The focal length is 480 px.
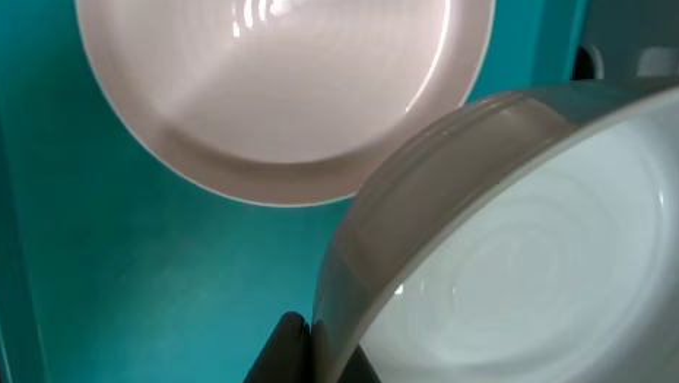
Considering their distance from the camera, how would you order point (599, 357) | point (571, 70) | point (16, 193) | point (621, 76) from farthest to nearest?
point (571, 70) → point (621, 76) → point (16, 193) → point (599, 357)

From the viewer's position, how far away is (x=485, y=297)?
12.3cm

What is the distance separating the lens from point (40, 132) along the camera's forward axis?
21.0cm

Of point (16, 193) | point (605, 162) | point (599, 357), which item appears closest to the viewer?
point (605, 162)

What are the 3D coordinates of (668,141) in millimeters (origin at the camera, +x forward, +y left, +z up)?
(108, -73, 11)

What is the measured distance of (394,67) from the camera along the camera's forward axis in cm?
24.1

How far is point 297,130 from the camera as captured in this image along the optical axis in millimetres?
239

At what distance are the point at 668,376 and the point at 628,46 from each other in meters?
0.169

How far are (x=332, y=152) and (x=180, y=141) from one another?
0.077 m

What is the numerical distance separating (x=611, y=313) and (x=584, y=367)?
0.65 inches

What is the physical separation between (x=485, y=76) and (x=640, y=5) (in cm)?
7.6

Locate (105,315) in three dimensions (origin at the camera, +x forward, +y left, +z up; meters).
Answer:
(0.252, 0.126, -0.066)

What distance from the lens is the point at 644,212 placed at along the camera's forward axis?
0.119 metres

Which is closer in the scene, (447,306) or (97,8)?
(447,306)

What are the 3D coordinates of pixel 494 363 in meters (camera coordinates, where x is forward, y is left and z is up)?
(0.131, -0.041, -0.045)

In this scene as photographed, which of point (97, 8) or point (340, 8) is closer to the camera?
point (97, 8)

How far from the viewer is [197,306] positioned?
26.5 cm

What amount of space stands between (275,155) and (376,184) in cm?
14.5

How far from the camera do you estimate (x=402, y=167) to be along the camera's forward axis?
9.8 centimetres

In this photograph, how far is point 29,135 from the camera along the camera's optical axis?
20.9 cm

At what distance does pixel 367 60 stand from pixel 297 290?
0.136 m

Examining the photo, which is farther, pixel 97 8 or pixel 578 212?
pixel 97 8

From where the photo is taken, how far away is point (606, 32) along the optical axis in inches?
9.53
